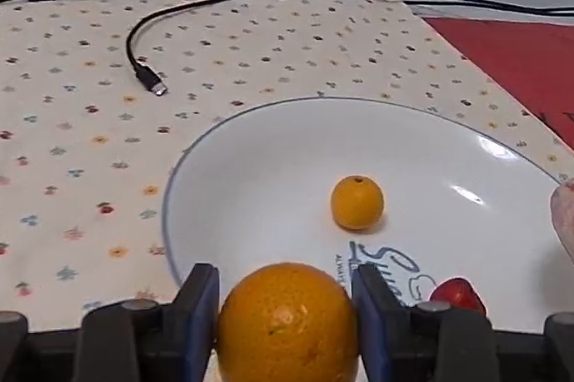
Q: Is the whole orange at [287, 351] or is the small yellow fruit at [357, 200] the farther one from the camera?
A: The small yellow fruit.
Q: Would the small yellow fruit at [357, 200] go between two walls 4 centimetres apart?
A: Yes.
